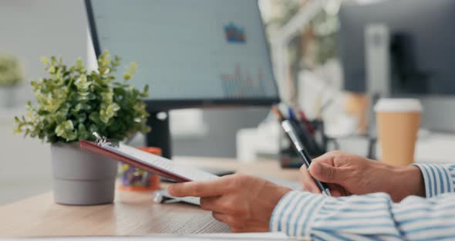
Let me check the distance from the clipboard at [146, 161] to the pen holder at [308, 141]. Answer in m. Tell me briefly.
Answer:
I get 0.71 meters.
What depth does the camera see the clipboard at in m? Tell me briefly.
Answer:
About 1.14 meters.
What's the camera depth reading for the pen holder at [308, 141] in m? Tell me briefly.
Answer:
1.78 meters or so.
